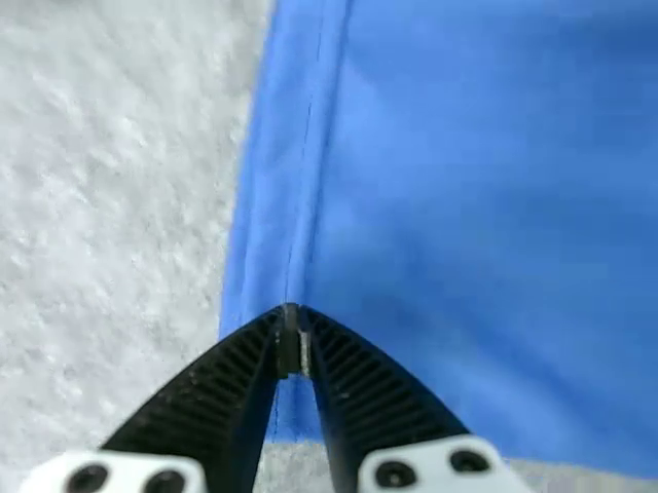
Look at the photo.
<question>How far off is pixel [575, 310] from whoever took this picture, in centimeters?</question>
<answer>13.7 centimeters</answer>
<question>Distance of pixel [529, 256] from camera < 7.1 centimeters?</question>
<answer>No</answer>
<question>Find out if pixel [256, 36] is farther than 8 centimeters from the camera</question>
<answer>Yes</answer>
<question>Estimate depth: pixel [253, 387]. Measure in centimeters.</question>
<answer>9.5 centimeters</answer>
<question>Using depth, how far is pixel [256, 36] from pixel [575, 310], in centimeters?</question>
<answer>11.9 centimeters</answer>
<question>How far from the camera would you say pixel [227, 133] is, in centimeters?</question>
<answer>13.4 centimeters</answer>
